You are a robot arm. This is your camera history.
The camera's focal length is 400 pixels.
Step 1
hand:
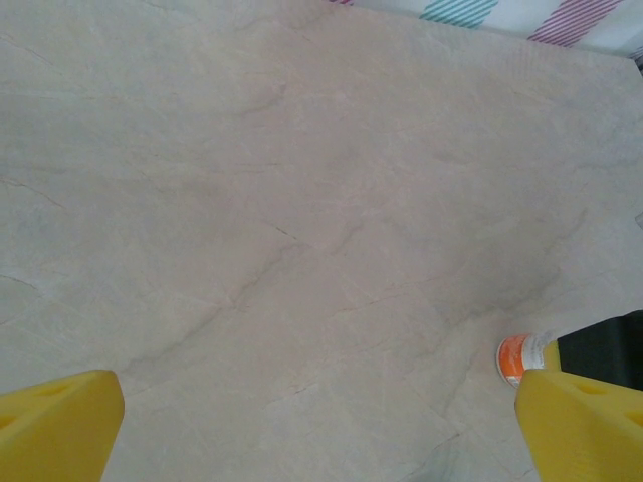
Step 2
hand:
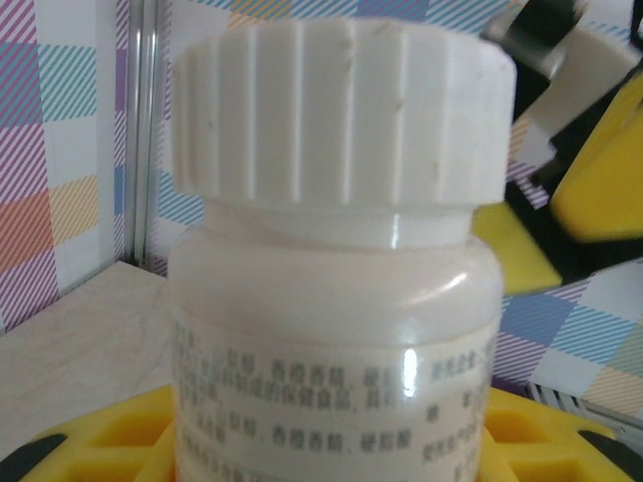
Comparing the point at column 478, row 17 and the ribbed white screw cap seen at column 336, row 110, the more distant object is the point at column 478, row 17.
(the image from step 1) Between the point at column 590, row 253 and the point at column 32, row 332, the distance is 489 mm.
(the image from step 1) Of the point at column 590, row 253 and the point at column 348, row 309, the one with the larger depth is the point at column 590, row 253.
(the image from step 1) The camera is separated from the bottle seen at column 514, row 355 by 306 mm.
